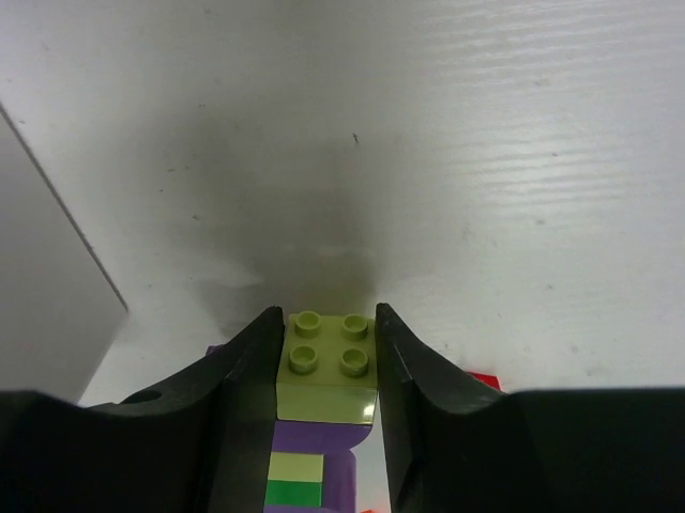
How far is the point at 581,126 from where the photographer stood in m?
0.114

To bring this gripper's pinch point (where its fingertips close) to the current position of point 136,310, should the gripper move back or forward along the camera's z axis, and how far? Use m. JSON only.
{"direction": "forward", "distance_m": 0.023}

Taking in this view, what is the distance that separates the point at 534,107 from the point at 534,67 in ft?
0.034

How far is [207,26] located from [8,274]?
89 millimetres

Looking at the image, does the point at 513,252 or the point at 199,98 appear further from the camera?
the point at 513,252

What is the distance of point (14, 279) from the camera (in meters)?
0.121

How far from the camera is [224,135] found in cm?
12.2

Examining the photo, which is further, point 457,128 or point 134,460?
point 457,128

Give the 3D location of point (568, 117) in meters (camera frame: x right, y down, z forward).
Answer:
(0.060, -0.038, 0.112)

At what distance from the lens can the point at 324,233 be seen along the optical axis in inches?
5.58

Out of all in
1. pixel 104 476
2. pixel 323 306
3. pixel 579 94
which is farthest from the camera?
pixel 323 306

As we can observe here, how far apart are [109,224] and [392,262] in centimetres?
9.9

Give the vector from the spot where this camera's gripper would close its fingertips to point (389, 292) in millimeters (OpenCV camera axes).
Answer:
(22, -7, 7)

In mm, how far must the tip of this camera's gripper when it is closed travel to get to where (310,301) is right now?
16

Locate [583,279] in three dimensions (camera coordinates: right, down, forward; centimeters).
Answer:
(8.3, 0.7, 14.6)

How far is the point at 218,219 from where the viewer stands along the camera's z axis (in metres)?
0.141

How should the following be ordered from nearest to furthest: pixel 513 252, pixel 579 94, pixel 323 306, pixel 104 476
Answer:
pixel 104 476 < pixel 579 94 < pixel 513 252 < pixel 323 306

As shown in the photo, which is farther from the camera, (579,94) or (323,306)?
(323,306)

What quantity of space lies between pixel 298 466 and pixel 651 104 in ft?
0.535

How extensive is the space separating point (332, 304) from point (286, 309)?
0.019 meters

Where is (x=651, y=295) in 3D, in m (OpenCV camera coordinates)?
(0.109, 0.013, 0.149)

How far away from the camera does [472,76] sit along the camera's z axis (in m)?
0.108

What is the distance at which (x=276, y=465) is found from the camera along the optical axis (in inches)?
6.31

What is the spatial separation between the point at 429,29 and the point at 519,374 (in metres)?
0.143

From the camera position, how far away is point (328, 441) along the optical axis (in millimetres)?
148

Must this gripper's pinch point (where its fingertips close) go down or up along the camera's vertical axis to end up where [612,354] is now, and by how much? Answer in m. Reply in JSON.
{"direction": "down", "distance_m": 0.019}

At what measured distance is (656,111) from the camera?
4.33 inches
